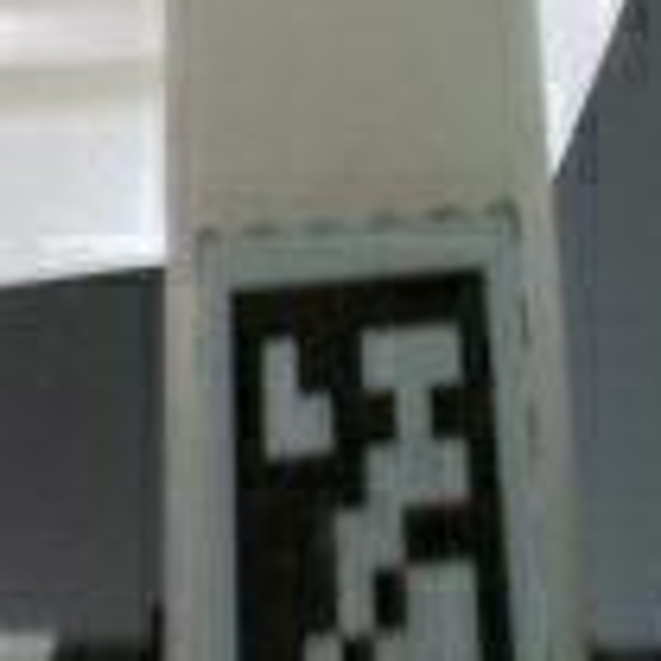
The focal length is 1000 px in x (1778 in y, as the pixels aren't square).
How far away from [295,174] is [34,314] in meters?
0.126

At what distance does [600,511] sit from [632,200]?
0.299ft

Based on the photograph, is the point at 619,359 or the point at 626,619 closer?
the point at 619,359

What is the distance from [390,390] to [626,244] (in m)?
0.161

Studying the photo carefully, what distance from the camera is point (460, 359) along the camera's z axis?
7.3 cm

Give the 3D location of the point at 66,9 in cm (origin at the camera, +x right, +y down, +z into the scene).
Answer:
(-3.0, -2.0, 11.1)

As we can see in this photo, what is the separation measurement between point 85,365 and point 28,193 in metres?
0.076

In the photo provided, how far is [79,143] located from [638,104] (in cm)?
11.9

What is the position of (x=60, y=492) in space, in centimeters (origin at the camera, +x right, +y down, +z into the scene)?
(-5.9, 2.0, 22.0)

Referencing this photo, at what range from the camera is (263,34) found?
0.073m

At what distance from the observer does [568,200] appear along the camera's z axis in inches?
8.17

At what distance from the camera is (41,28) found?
0.368 ft

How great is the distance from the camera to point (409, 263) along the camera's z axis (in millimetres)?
73

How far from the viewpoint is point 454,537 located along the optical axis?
7.3cm

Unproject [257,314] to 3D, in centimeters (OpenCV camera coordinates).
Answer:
(-0.5, -0.1, 7.2)

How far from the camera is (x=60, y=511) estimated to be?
0.735 ft

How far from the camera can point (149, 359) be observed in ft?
0.663

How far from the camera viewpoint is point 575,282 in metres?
0.226

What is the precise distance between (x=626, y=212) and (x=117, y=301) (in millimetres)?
107

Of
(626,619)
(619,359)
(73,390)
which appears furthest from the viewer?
(626,619)

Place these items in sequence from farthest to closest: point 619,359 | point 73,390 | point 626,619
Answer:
point 626,619
point 619,359
point 73,390
